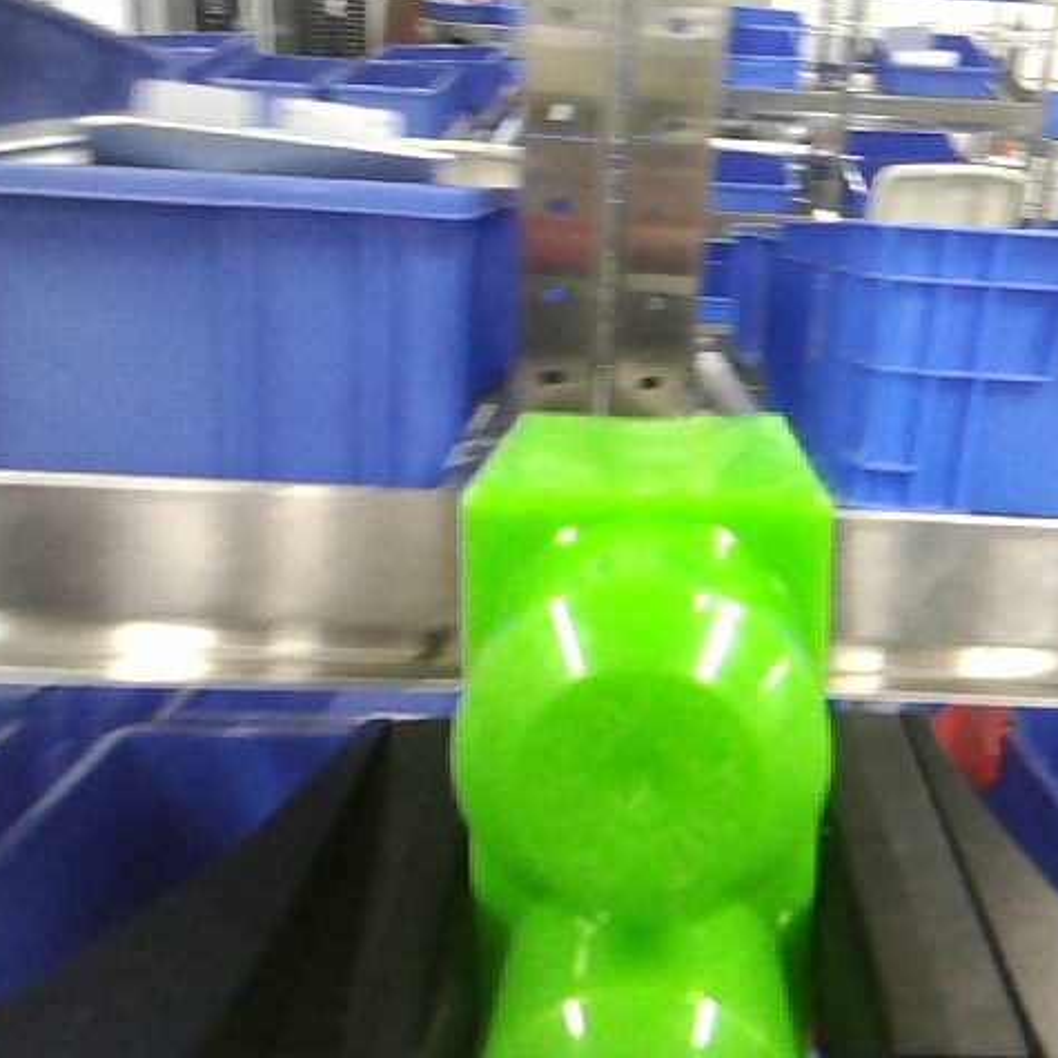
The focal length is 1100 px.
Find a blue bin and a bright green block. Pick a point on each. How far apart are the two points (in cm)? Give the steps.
Blue bin: at (163, 321), depth ≈ 52.6 cm
Bright green block: at (642, 747), depth ≈ 8.5 cm
Gap across the image ≈ 24.0 cm
Depth gap = 52.6 − 8.5 = 44.1 cm
Straight-line distance = √(gap across the image² + depth gap²) = √(24.0² + 44.1²) = 50.2 cm
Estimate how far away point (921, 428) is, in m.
0.604
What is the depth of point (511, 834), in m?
0.087
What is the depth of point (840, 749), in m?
0.104
